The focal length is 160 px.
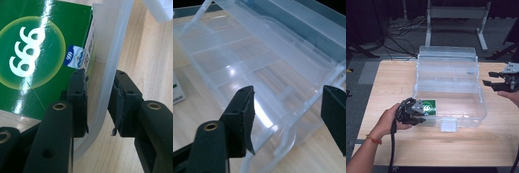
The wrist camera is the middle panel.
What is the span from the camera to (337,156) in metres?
0.27

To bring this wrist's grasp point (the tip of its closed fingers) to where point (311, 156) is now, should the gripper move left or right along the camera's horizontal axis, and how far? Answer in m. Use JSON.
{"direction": "right", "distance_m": 0.072}

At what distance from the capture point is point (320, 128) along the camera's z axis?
11.87 inches

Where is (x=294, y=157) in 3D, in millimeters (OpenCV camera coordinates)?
(60, 122, 264)

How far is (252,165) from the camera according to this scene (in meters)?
0.25

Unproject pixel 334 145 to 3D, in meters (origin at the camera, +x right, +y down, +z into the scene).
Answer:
(0.142, 0.111, 0.281)

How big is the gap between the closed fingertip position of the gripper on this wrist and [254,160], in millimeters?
189

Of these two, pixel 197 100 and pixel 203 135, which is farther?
pixel 197 100

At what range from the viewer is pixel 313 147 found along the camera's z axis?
0.909ft

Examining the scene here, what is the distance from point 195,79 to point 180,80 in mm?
29

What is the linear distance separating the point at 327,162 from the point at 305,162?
0.04 meters

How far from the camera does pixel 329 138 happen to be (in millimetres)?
289

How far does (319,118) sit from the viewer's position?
317 mm

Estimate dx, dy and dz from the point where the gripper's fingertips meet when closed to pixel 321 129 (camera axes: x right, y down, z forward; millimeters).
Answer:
(104, 79, 190)

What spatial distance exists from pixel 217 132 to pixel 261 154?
22.5cm

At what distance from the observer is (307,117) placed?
316 mm

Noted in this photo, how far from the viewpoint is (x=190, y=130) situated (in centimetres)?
28.8

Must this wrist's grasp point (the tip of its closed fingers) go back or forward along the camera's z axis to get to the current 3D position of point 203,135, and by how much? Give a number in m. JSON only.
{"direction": "back", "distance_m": 0.049}

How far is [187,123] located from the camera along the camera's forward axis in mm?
296

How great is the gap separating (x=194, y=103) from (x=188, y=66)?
0.12 m

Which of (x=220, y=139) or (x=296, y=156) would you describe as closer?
(x=220, y=139)

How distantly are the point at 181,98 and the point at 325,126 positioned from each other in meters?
0.29

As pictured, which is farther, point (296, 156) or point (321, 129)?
point (321, 129)

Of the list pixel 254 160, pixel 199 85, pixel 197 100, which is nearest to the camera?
pixel 254 160

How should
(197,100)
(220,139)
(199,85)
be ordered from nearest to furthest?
(220,139), (197,100), (199,85)

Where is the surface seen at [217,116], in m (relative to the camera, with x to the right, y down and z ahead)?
(-0.078, 0.057, 0.309)

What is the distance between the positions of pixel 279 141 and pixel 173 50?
0.35m
